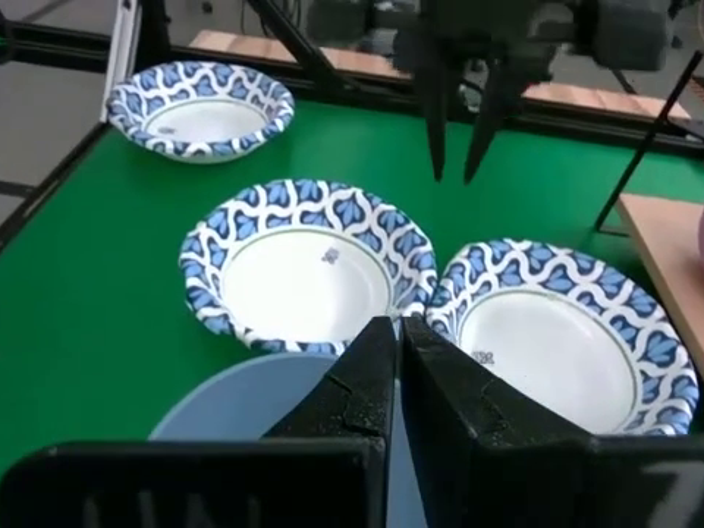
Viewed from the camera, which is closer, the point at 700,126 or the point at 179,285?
the point at 179,285

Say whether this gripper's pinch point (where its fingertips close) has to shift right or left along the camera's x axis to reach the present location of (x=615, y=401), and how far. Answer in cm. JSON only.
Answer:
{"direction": "right", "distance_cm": 16.9}

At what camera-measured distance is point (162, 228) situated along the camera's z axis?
1.328ft

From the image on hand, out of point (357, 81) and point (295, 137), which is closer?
point (295, 137)

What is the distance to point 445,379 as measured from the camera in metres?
0.074

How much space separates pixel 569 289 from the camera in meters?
0.375

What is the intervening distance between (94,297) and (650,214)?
0.468 m

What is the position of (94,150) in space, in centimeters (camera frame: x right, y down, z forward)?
(-25.8, -11.4, 47.8)

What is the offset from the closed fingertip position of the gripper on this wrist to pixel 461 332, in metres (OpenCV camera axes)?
(0.069, 0.032, 0.242)

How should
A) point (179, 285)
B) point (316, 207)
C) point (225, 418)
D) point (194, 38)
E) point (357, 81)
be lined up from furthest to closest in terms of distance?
1. point (194, 38)
2. point (357, 81)
3. point (316, 207)
4. point (179, 285)
5. point (225, 418)

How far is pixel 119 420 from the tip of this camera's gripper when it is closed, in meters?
0.242

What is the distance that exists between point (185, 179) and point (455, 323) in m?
0.288

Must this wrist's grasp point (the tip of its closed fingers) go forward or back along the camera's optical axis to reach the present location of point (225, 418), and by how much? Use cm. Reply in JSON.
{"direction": "forward", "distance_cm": 13.0}

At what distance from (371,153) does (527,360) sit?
0.285 meters

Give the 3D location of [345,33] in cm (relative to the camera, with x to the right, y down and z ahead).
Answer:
(-0.3, -12.2, 25.0)

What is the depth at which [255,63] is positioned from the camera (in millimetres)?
626

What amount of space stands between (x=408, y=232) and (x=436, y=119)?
0.381 feet

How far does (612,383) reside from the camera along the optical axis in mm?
334

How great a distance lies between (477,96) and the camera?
23.46 inches

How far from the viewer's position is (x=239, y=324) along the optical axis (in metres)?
0.289

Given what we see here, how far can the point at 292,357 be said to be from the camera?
0.245 m

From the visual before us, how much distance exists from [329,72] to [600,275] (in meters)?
0.394

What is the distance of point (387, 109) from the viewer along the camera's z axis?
59.5 centimetres

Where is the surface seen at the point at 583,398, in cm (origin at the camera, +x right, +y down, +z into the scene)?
(15.9, 9.3, 32.3)

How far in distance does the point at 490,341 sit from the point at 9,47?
0.674 meters

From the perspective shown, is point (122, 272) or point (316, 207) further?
point (316, 207)

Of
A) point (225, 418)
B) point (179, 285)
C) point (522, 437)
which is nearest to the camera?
point (522, 437)
